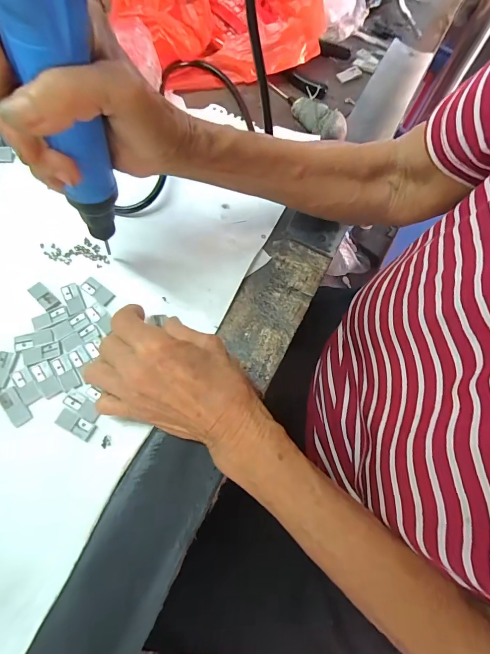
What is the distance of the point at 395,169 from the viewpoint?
27.3 cm

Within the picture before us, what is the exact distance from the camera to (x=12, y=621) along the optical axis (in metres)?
0.200

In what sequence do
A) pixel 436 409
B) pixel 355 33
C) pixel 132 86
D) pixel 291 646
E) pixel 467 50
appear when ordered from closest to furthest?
pixel 132 86
pixel 436 409
pixel 291 646
pixel 355 33
pixel 467 50

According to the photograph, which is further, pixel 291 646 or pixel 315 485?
pixel 291 646

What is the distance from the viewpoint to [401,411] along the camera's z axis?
0.220 meters

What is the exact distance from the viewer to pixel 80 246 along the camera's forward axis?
0.310 metres

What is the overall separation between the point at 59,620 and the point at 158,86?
0.420 meters

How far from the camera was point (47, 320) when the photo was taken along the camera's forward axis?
0.919ft

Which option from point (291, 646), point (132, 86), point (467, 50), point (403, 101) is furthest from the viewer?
point (467, 50)

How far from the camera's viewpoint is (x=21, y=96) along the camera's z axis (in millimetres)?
154

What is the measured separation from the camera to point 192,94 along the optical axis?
0.395 metres

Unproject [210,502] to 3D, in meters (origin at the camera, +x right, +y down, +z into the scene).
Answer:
(-0.023, 0.115, 0.230)

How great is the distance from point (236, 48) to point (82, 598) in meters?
0.518

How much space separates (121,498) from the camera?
0.224 m

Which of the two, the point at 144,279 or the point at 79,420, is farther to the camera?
the point at 144,279

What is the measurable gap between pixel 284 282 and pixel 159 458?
6.81 inches

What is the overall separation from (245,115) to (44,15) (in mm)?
278

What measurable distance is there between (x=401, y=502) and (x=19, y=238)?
360 millimetres

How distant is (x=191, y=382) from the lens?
206 millimetres

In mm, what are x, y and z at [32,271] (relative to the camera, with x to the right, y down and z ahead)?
(-181, -48, 298)

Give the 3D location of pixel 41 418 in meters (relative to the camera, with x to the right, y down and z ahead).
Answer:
(-0.146, 0.066, 0.252)

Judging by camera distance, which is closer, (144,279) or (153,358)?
(153,358)

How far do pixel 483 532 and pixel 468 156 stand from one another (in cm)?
21.0
